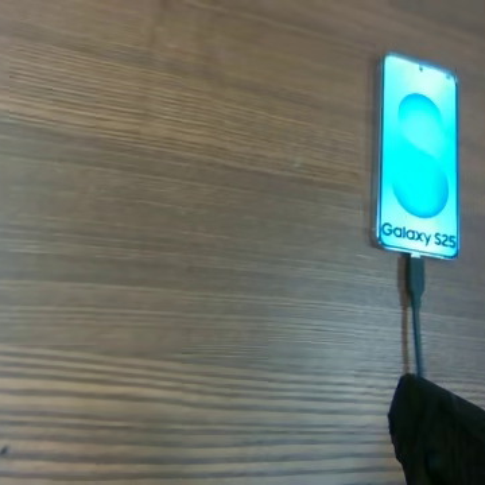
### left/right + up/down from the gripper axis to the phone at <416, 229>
16.1 cm to the right and 5.0 cm down

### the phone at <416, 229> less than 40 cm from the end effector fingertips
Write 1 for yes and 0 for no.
1

